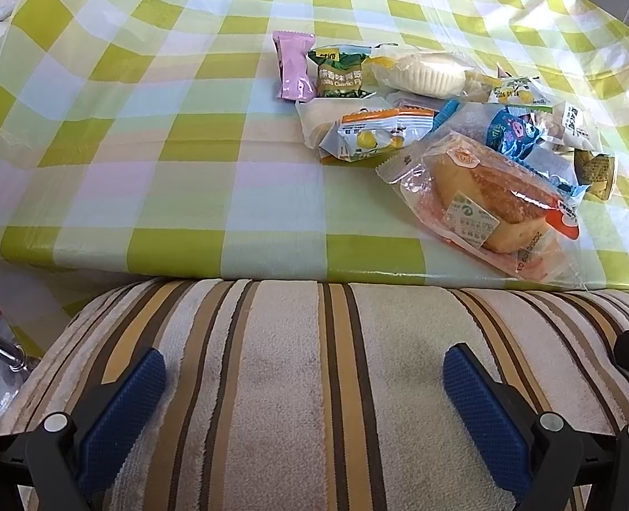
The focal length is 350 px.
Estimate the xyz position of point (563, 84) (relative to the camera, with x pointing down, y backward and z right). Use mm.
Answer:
(-254, -372, 374)

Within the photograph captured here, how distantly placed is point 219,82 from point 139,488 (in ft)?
0.967

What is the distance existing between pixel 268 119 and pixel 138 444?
0.227 metres

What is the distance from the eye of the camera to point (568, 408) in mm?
94

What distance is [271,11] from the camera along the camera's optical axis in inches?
14.41

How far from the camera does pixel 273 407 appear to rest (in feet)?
0.306

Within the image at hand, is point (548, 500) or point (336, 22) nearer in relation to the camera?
point (548, 500)

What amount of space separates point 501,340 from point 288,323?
0.087 meters

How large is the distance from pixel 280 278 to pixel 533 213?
0.145 m

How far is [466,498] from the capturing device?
2.68 inches

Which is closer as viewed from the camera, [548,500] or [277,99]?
[548,500]

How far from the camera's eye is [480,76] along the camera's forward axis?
0.794 feet

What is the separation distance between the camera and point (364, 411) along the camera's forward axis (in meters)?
0.094

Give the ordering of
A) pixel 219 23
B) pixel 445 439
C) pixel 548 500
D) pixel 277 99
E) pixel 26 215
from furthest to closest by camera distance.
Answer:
pixel 219 23, pixel 277 99, pixel 26 215, pixel 445 439, pixel 548 500

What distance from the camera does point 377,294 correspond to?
0.498ft

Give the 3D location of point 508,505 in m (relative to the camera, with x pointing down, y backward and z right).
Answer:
(0.066, -0.063, 0.052)

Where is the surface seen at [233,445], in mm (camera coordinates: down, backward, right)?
(52, -83, -22)

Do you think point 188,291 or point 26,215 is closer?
point 188,291

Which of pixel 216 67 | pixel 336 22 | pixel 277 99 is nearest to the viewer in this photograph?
pixel 277 99

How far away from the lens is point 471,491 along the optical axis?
0.070 m

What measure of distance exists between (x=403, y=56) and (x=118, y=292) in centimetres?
26.7

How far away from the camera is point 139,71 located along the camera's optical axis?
0.888ft

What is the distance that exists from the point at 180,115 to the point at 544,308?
276 mm
